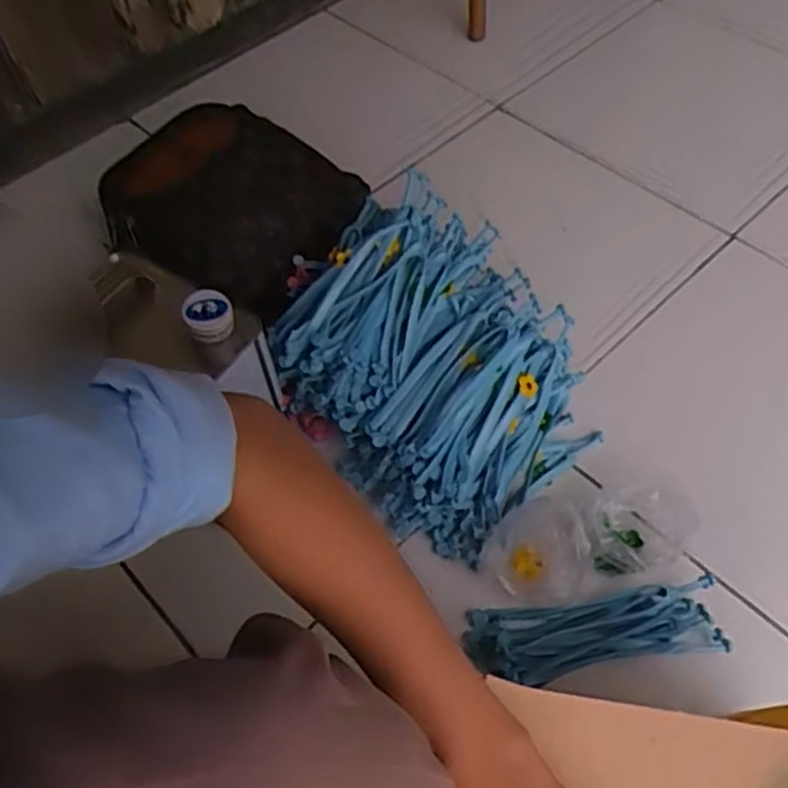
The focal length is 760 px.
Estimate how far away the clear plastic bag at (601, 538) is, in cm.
71.3
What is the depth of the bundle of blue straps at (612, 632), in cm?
68.4
